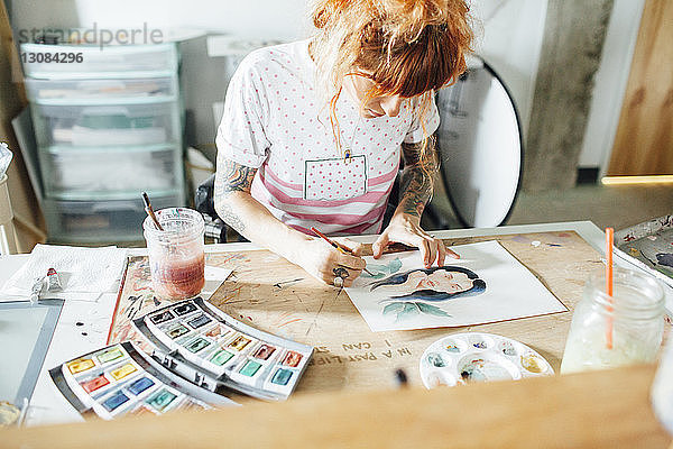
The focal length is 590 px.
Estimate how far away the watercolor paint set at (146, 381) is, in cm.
77.0
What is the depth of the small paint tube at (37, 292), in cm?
97.7
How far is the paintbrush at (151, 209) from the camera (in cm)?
95.5
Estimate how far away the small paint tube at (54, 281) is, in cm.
99.9
